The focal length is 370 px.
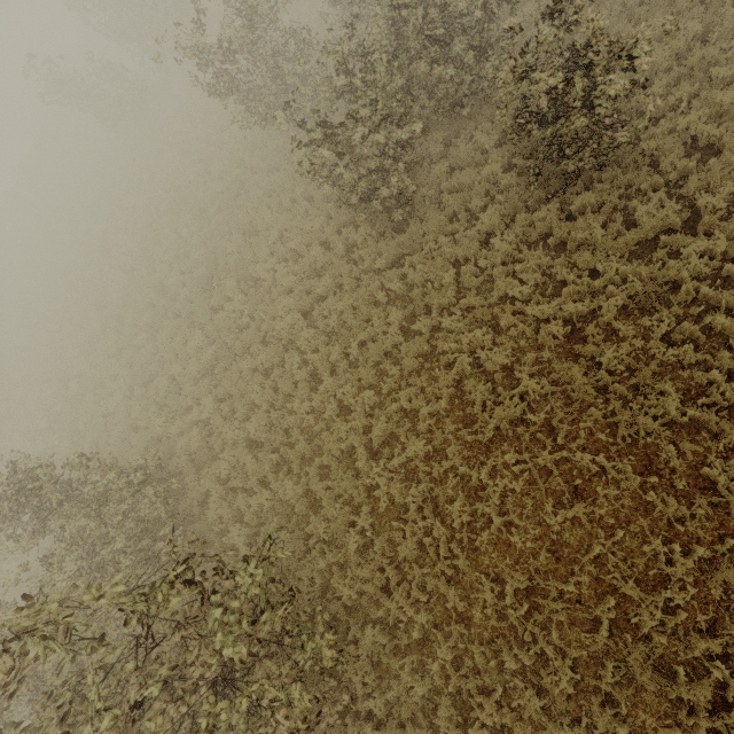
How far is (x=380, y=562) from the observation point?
754 centimetres

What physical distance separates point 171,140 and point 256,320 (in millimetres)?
15959

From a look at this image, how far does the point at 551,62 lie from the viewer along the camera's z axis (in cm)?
543

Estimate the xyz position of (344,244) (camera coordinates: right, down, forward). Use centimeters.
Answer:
(-73, -397, 1194)

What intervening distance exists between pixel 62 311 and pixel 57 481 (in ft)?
51.8

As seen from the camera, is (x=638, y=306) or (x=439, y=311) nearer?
(x=638, y=306)

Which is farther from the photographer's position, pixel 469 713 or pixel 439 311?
pixel 439 311

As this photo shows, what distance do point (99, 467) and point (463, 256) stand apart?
10.6 m

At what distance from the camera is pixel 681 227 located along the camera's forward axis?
7590 millimetres

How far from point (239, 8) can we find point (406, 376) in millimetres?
11831

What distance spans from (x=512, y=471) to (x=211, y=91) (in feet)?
45.3

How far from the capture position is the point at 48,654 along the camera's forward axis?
4.37 m

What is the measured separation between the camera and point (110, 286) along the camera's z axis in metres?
18.4

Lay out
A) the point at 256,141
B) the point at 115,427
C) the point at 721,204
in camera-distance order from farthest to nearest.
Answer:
the point at 256,141 > the point at 115,427 > the point at 721,204

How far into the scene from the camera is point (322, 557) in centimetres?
838

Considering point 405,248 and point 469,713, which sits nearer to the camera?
point 469,713

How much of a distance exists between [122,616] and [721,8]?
64.7 feet

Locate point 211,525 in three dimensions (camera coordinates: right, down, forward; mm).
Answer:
(-4238, 4332, 10008)

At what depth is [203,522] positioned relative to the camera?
9852 mm

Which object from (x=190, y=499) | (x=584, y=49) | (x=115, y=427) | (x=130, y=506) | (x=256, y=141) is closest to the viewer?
(x=584, y=49)
